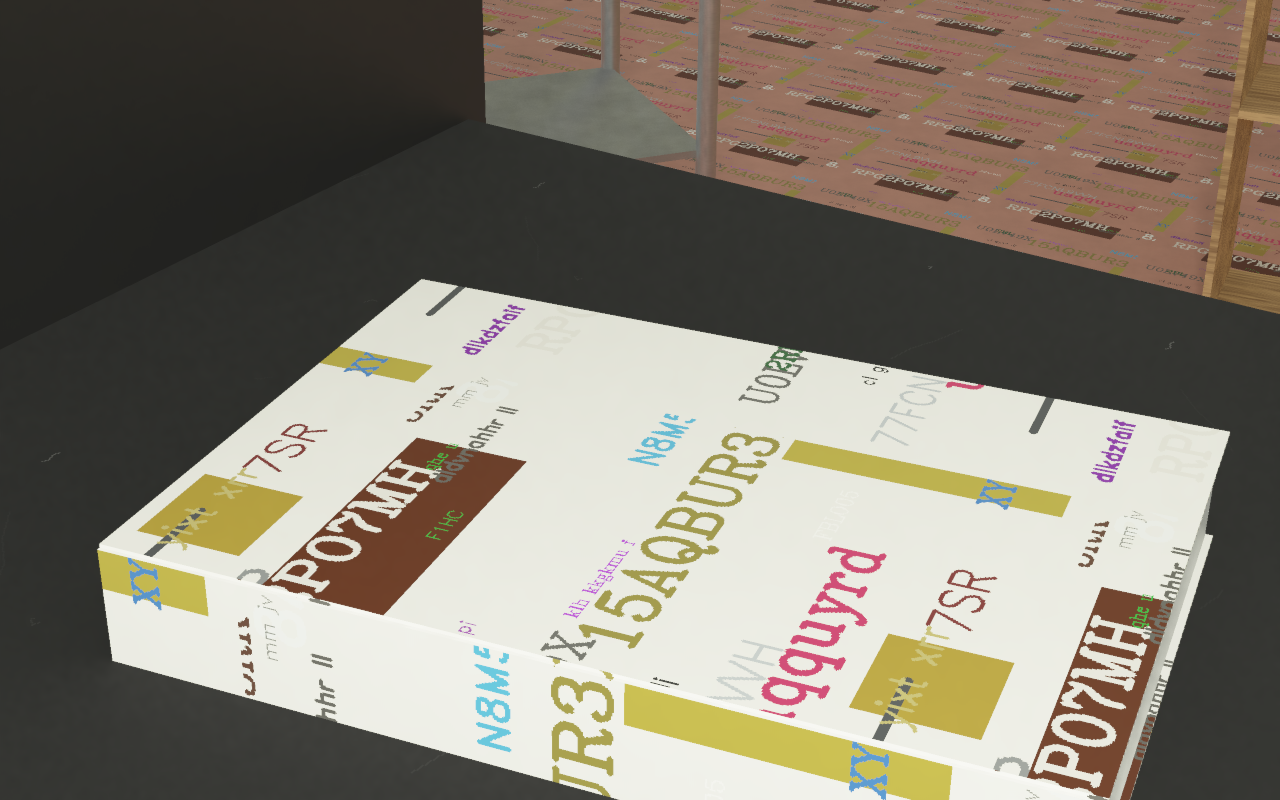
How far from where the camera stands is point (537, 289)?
69.8 centimetres

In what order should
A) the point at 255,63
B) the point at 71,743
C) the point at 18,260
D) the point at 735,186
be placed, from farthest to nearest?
the point at 735,186 → the point at 255,63 → the point at 18,260 → the point at 71,743

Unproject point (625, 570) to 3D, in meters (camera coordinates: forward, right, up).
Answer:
(0.482, -0.003, -0.040)

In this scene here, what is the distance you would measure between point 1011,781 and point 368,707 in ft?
0.500

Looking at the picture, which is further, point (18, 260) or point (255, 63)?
point (255, 63)

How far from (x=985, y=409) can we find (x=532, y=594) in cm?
15.0

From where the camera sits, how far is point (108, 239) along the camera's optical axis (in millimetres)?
683

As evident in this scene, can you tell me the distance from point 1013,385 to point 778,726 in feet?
0.770

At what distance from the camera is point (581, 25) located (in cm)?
338.8

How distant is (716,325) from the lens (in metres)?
0.674

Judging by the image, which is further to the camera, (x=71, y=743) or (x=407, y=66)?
(x=407, y=66)

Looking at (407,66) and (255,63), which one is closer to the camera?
(255,63)

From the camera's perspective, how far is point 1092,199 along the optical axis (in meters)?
2.746

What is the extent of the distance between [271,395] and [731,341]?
14.6cm

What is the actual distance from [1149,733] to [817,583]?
0.086 meters

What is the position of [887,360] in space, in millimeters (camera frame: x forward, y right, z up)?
(653, 79, 13)

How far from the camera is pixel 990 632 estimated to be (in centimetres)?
46.1

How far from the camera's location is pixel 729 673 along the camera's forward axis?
44.6 centimetres

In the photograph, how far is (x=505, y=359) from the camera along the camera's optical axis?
1.896ft

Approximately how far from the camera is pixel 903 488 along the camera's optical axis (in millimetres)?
517

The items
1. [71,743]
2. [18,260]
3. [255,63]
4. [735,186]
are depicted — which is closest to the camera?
[71,743]

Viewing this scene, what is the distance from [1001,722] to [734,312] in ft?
0.896

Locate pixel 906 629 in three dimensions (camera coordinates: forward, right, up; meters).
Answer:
(0.462, 0.060, -0.052)
